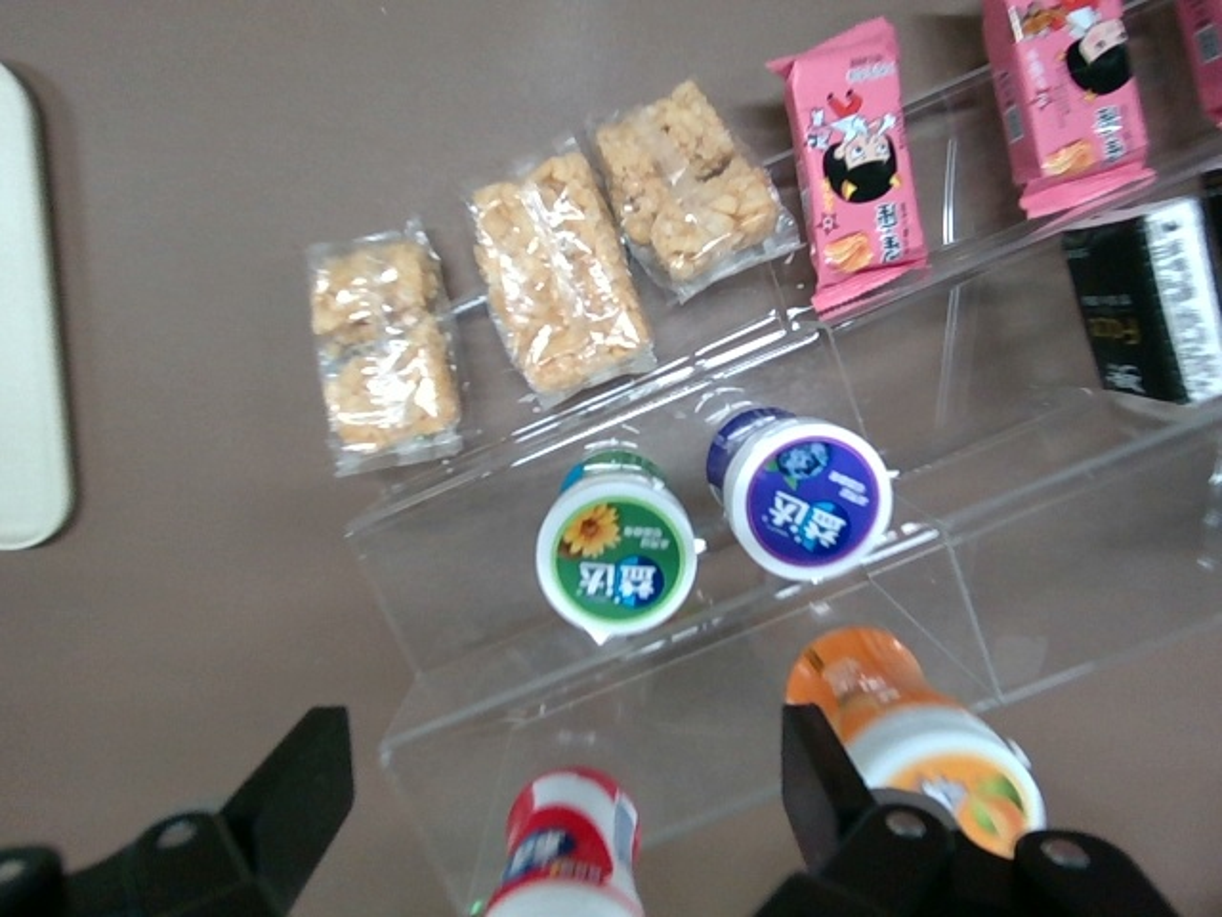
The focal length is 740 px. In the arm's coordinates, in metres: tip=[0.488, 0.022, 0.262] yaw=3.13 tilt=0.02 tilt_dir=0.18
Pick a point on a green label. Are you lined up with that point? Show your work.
Green label: at (621, 558)
Going straight down, the gripper lands at: (596, 579)
Offset right in the picture ≈ 0.009 m
Offset up in the picture ≈ 0.007 m
Picture right, in the arm's axes = (cos(yaw), sin(yaw)) = (cos(3.13), sin(3.13)) = (-1.000, 0.012)
Picture up, in the arm's axes = (-sin(yaw), cos(yaw)) = (-0.012, -1.000)
Move = offset right × picture right + offset up × picture up = 0.009 × (-1.000, 0.012) + 0.007 × (-0.012, -1.000) = (-0.009, -0.007) m
New position = tip + move = (0.488, 0.022) + (-0.009, -0.007) = (0.479, 0.015) m
Length of the move = √((-0.009)² + (-0.007)²) = 0.011 m
Lined up (within 0.02 m)? 0.011 < 0.02, so yes
